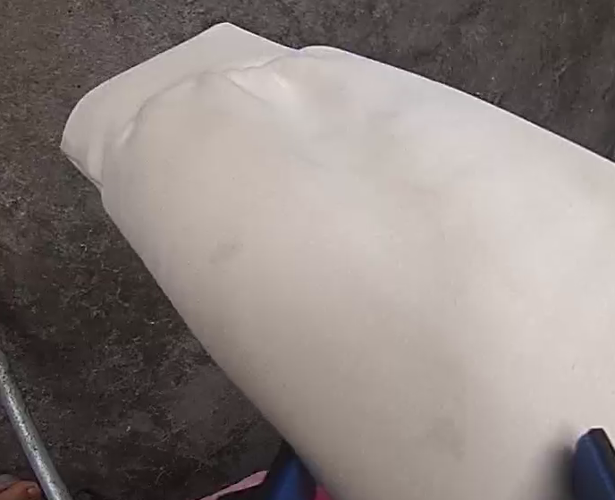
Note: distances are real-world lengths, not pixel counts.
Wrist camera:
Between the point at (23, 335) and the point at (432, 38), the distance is 474 mm.
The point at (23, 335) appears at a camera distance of 442 mm.
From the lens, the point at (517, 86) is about 641 mm away.
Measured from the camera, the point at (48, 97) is 351 mm away.
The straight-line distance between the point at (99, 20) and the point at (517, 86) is 508 mm.
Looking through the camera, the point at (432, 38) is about 516 mm away.
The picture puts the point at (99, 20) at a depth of 339 mm.
